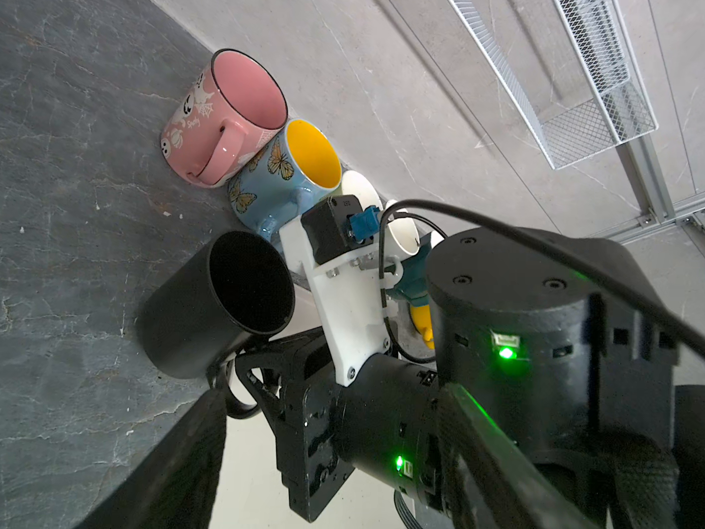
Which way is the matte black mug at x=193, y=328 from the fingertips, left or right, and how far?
For the fingers to line up with the matte black mug at x=193, y=328, the hand should shift 9.9 centimetres left.

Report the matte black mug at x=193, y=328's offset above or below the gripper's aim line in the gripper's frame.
For the arm to point straight at the matte black mug at x=193, y=328, its up/down shift in the gripper frame is 8.6 centimetres down.

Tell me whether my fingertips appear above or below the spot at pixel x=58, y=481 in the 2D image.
In the 2D image, the fingertips are above the spot at pixel x=58, y=481.

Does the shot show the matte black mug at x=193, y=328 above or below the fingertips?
In the shot, the matte black mug at x=193, y=328 is above the fingertips.

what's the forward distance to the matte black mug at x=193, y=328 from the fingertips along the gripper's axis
The remaining forward travel before the fingers are even with the matte black mug at x=193, y=328 is 12.1 centimetres.

